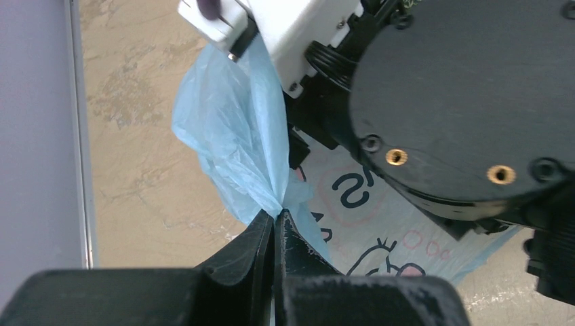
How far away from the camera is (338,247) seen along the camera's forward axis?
29.8 cm

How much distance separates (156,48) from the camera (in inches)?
15.88

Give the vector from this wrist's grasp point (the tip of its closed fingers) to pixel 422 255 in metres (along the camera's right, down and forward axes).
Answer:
(0.134, 0.062, 0.130)

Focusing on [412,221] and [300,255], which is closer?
[300,255]

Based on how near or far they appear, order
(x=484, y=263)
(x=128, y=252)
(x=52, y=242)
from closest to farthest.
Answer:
(x=484, y=263) → (x=128, y=252) → (x=52, y=242)

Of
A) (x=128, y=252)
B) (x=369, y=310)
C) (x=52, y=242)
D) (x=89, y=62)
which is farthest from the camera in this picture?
(x=89, y=62)

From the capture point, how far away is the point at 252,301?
0.217ft

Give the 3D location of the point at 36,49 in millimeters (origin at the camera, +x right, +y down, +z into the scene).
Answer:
(-395, -178, 445)

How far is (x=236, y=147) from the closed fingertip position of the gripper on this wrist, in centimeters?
4.5

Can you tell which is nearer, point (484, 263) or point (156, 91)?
point (484, 263)

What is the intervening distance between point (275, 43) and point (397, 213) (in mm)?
225

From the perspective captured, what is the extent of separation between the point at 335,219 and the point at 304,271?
9.05 inches

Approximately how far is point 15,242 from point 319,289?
47.7 cm

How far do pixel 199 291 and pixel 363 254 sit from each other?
0.276 meters

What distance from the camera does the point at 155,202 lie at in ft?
1.198

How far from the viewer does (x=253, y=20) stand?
4.47 inches

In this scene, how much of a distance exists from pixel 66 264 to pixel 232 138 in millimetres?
398

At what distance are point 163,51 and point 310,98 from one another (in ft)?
1.073

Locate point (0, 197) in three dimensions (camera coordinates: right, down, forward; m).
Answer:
(-0.356, 0.039, 0.352)

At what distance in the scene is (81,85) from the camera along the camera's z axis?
43.7 centimetres

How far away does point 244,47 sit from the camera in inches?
4.70

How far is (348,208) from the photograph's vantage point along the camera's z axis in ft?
0.972

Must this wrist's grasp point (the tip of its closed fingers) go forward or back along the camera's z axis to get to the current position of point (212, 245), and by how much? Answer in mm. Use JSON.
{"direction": "forward", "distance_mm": 190}

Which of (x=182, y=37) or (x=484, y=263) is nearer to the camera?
(x=484, y=263)

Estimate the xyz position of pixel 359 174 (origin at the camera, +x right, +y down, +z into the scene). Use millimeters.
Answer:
(68, 9, 295)

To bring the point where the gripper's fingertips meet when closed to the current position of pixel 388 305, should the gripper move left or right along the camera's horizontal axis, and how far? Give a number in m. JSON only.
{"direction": "right", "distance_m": 0.018}

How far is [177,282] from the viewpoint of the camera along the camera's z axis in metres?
0.033
